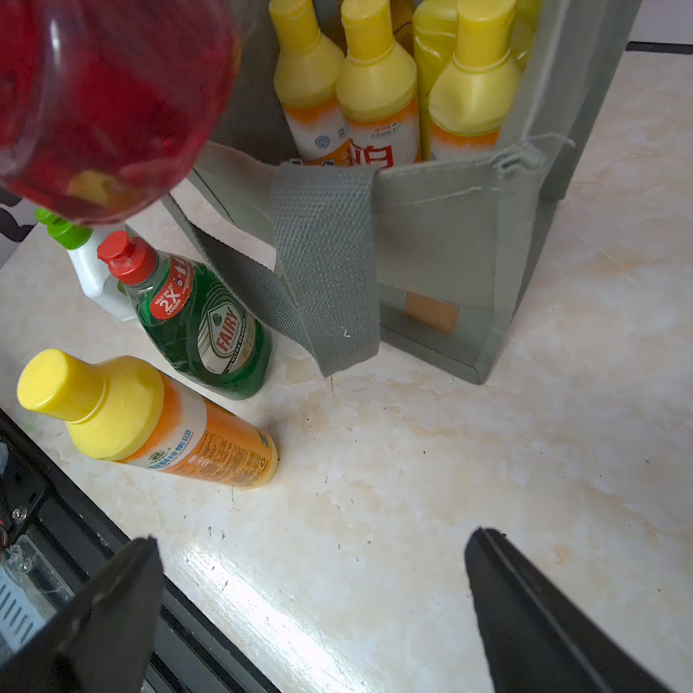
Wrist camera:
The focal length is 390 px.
fingertips to the yellow pump bottle @ (377, 95): Right: 3.7 centimetres, up: 10.4 centimetres and forward: 22.1 centimetres
gripper advance to level with the orange yellow-capped bottle @ (137, 419): 10.0 centimetres
the orange yellow-capped bottle @ (137, 419) sideways correction: Left: 9.3 centimetres
